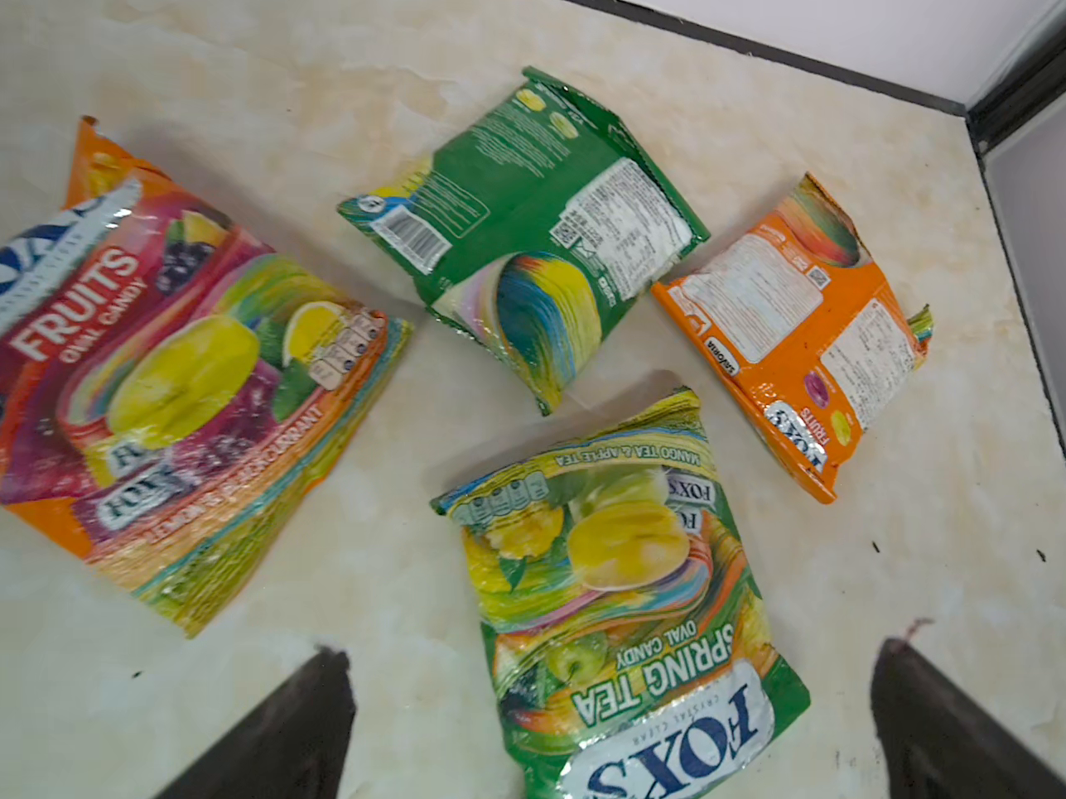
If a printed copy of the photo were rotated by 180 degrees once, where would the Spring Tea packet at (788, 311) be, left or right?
left
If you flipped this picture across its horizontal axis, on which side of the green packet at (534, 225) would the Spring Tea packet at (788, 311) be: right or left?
right
